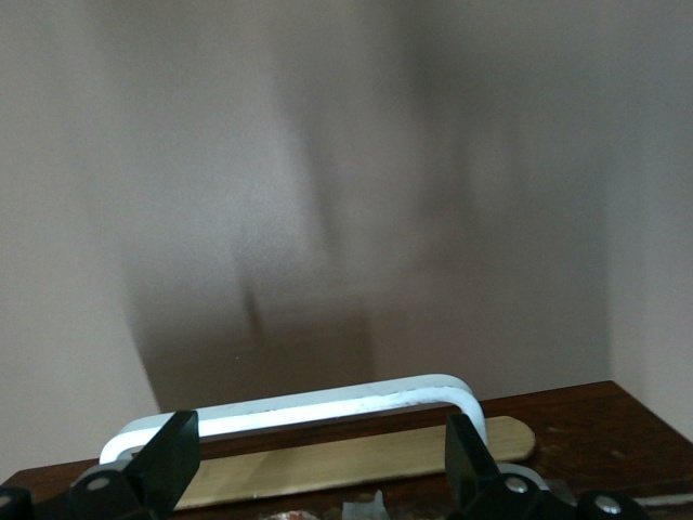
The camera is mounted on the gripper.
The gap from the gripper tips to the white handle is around 0.015 m.
